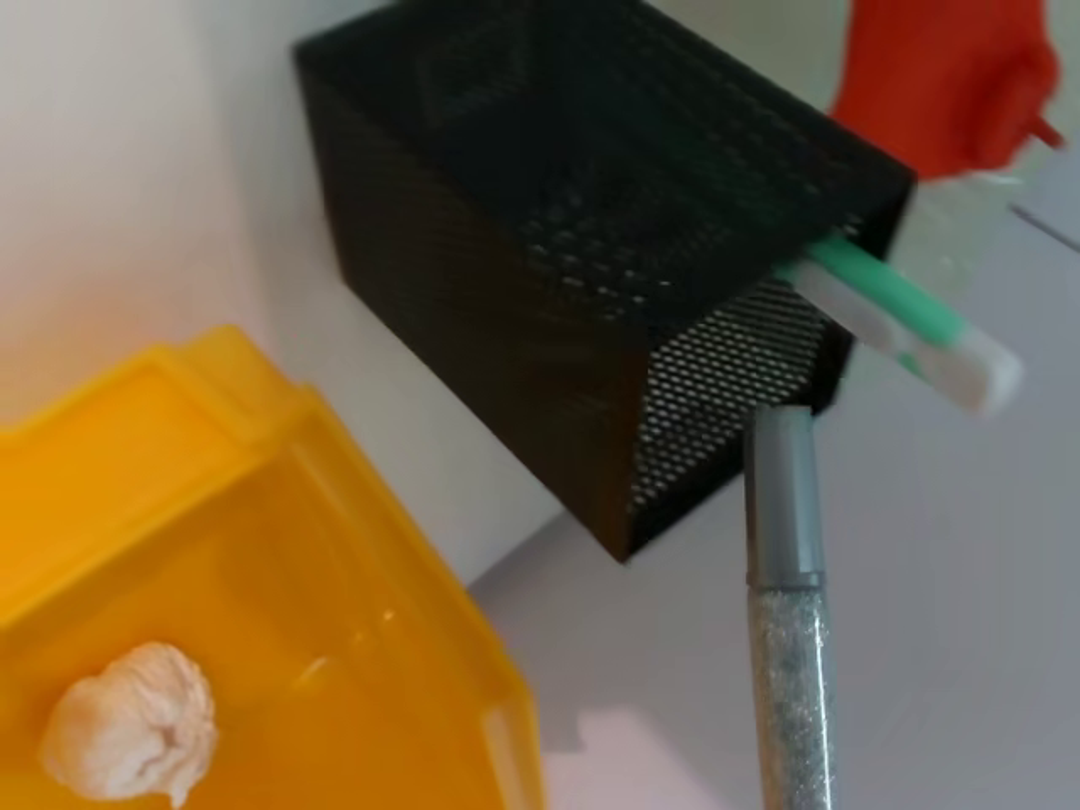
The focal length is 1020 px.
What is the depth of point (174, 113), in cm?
20.9
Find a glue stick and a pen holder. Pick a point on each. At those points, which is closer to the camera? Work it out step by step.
Glue stick: pixel (913, 331), depth ≈ 20.2 cm
Pen holder: pixel (557, 252), depth ≈ 18.2 cm
Comparison: 18.2 < 20.2
Closer: pen holder
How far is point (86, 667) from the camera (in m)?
0.28
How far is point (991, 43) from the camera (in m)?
0.31
